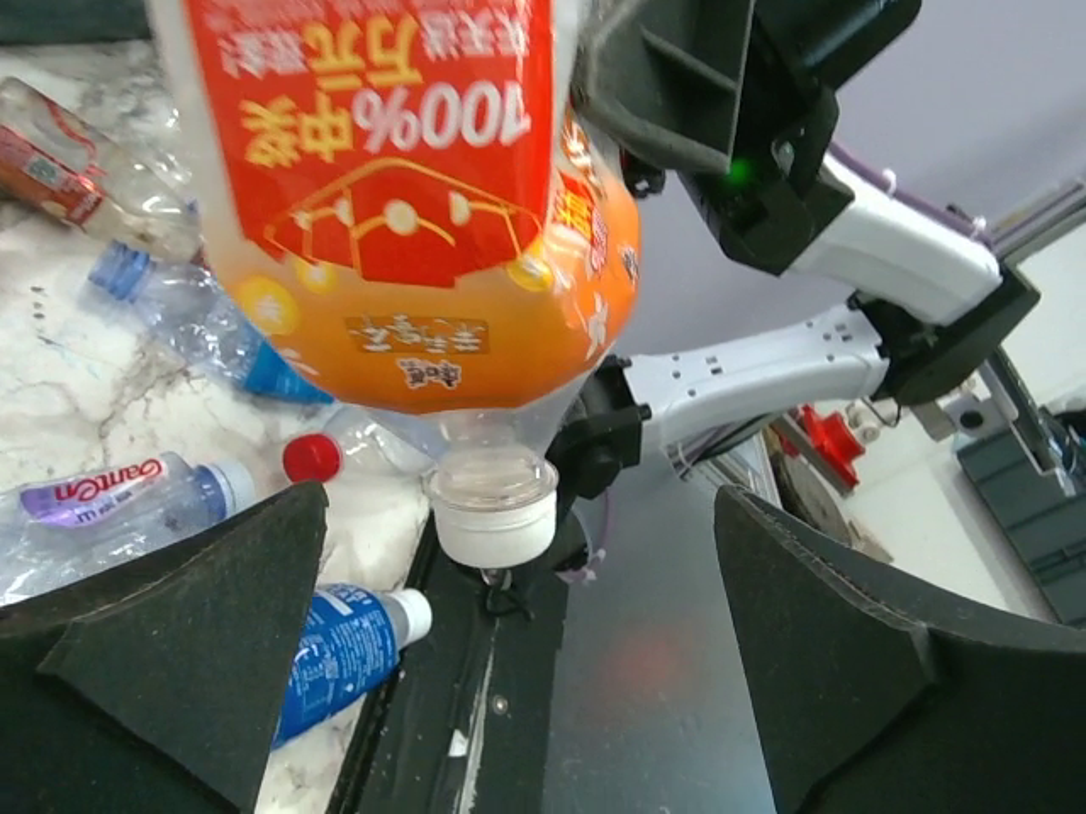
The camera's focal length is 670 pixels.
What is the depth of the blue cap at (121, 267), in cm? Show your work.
Actual size ≈ 2.9 cm
Edges: (107, 291), (133, 249)
Size in pixels = √((133 − 107)² + (291 − 249)²) = 49 px
Depth = focal length × actual size ÷ size in pixels = 670 × 2.9 ÷ 49 = 39.7 cm
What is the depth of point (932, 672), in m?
0.066
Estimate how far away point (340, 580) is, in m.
0.408
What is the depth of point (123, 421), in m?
0.362
